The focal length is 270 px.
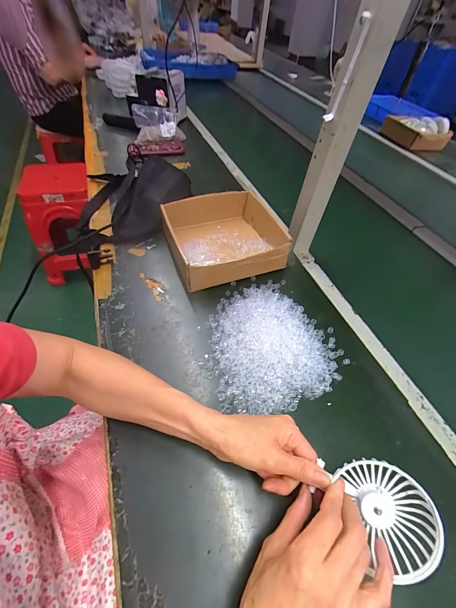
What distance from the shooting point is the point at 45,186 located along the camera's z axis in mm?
1120

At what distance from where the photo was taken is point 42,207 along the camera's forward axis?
1136 millimetres

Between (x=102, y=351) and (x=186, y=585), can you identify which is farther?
(x=102, y=351)

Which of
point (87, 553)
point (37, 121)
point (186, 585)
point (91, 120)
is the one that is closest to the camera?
point (186, 585)

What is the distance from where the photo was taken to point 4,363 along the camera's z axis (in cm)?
24.2

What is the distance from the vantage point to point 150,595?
0.25 metres

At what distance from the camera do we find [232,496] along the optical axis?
0.31 metres

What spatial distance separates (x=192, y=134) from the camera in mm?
959

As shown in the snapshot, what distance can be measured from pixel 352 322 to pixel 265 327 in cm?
17.9

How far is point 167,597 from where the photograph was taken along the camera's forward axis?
253 millimetres

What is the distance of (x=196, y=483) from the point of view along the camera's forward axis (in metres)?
0.31

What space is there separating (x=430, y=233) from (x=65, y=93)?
1.82m

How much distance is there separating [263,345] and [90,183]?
2.162 ft

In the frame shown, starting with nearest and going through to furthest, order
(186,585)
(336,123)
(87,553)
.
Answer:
(186,585)
(87,553)
(336,123)

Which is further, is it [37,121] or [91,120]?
[37,121]

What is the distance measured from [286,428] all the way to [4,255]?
1997 millimetres

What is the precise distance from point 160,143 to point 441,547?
103.3cm

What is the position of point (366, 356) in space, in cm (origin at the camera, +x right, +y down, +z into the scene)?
(22.2, 8.3, 42.7)

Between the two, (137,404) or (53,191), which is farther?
(53,191)

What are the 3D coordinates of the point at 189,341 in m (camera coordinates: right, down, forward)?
(-0.061, 0.059, 0.426)

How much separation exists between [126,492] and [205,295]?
30.6cm

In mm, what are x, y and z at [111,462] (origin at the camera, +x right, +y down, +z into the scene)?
(-138, 189, 318)

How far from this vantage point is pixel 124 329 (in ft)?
1.41
